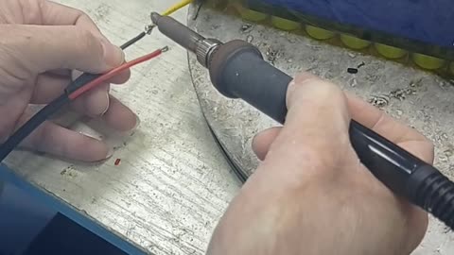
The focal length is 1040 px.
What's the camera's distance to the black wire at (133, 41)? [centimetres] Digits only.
60.6
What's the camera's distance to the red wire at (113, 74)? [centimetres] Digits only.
55.5
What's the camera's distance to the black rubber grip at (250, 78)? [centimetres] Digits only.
47.3
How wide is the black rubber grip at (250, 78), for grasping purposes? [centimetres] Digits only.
2.1
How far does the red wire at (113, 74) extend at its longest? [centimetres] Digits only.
5.6
